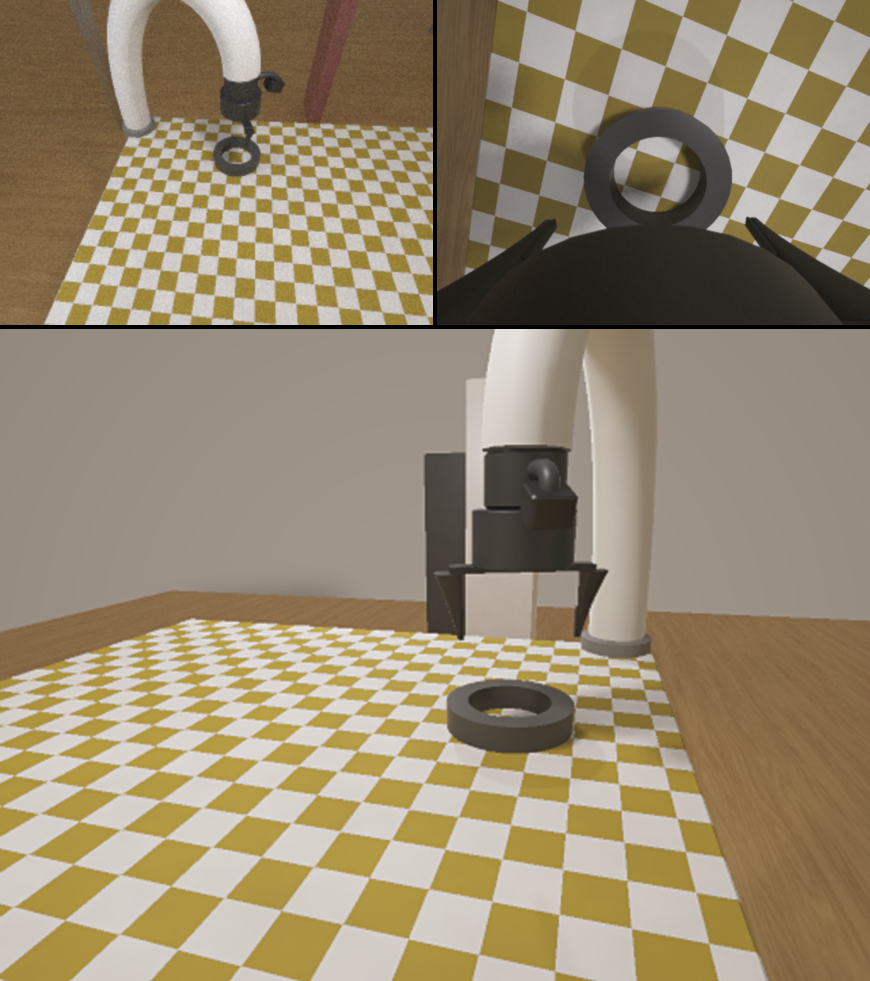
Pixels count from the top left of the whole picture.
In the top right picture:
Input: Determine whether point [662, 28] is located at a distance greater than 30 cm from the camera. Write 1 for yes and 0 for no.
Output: 0
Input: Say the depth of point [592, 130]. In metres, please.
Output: Maybe 0.184 m.
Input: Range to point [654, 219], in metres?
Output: Point [654, 219] sits about 0.196 m away.
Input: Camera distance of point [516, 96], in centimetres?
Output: Its depth is about 17.4 cm.
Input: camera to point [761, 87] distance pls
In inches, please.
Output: Around 6.9 in.
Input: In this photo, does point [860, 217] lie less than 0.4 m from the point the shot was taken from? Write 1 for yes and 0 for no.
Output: 1
